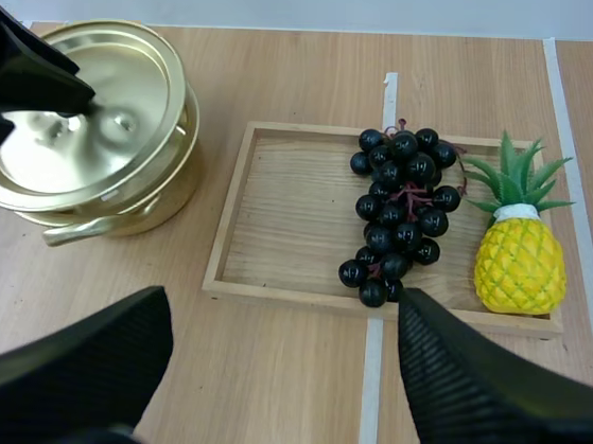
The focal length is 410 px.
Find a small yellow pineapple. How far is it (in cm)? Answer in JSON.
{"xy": [520, 273], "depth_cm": 26.2}
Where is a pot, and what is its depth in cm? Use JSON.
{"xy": [109, 173], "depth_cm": 29.2}
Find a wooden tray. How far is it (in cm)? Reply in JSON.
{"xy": [291, 226], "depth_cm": 34.8}
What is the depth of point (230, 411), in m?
0.29
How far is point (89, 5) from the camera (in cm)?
47.3
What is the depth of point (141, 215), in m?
0.31
